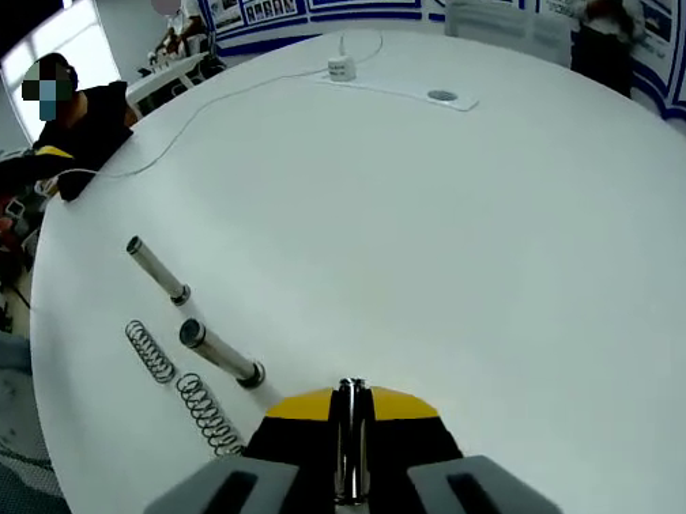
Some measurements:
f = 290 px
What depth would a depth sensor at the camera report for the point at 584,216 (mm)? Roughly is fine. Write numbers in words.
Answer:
One hundred seventy millimetres
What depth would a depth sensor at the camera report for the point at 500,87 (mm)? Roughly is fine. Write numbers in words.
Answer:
Three hundred forty-four millimetres
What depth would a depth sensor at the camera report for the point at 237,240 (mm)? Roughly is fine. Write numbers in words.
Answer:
Two hundred five millimetres
